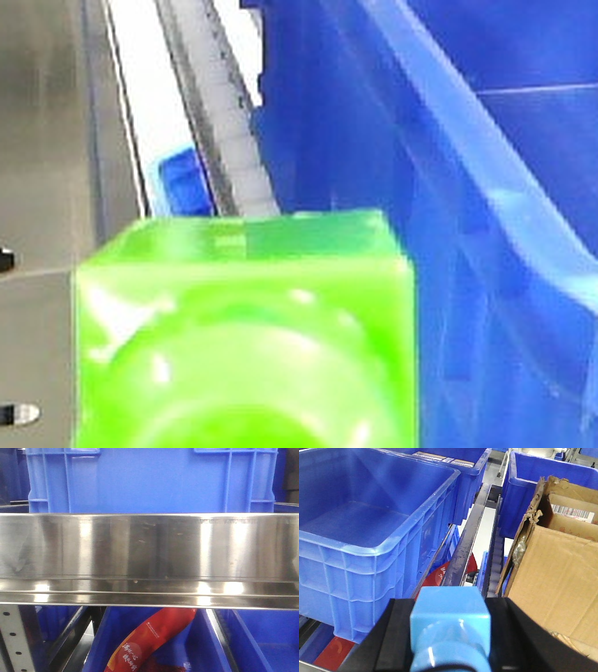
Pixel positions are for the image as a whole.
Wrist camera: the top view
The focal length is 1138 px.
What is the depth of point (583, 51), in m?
0.650
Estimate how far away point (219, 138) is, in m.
0.667
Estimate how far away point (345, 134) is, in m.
0.403
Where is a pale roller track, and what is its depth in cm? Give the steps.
Location: (196, 42)
Edge pixels: (172, 69), (234, 52)
Apparent span = √((234 - 172)² + (69 - 52)²) = 64 px
True span ≈ 4.4 cm
Distance = focal length × true span / apparent span = 1138 × 4.4 / 64 = 78.2 cm
